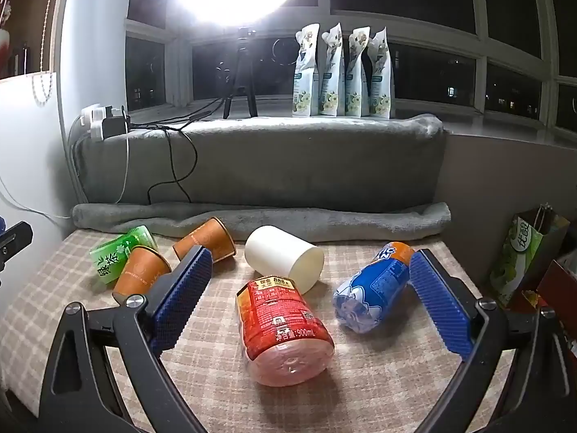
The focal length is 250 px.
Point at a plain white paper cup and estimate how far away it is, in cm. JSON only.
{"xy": [271, 252], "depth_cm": 31.7}
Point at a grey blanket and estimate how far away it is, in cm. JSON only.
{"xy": [163, 218], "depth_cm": 43.8}
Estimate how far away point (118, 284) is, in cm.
23.9
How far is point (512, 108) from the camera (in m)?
1.157
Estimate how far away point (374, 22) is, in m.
1.014
